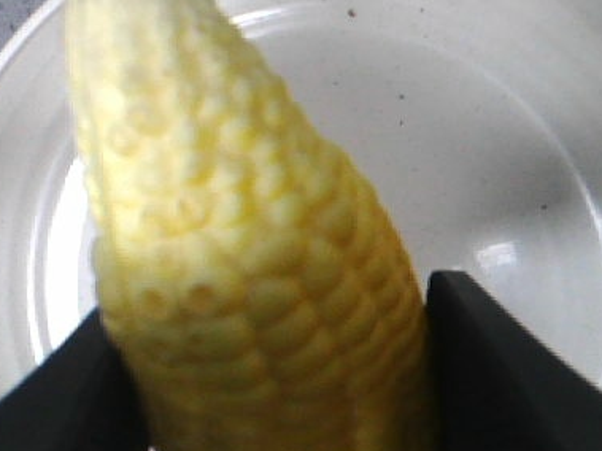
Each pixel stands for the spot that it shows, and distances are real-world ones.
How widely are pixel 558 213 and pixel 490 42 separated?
45 millimetres

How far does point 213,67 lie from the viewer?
87 millimetres

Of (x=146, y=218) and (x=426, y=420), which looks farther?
(x=426, y=420)

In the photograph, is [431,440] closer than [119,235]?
No

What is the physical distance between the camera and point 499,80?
0.186 m

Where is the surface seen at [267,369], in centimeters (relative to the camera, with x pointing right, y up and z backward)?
(-0.4, -1.6, -9.3)

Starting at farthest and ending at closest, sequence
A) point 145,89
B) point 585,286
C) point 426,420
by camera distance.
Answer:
point 585,286 > point 426,420 > point 145,89

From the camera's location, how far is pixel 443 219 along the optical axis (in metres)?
0.197

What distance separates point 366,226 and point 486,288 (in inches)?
4.30

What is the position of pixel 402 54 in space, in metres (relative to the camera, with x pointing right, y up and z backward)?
(0.025, 0.041, -0.188)

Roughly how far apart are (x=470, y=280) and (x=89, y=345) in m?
0.053

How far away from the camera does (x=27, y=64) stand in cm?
18.5

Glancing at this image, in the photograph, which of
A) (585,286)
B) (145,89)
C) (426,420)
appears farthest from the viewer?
(585,286)

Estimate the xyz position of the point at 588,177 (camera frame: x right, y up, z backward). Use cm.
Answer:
(6.8, 1.2, -18.8)

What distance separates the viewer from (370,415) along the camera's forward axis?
0.103m

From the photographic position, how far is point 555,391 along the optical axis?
87 mm

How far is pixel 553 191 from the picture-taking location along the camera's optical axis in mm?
191

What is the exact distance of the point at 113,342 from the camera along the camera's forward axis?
0.099 meters

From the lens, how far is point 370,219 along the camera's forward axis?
0.099 meters

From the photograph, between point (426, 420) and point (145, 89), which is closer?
point (145, 89)

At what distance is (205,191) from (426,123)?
115 millimetres

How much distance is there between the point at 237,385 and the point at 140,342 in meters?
0.012

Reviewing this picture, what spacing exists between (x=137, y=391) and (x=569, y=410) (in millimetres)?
51
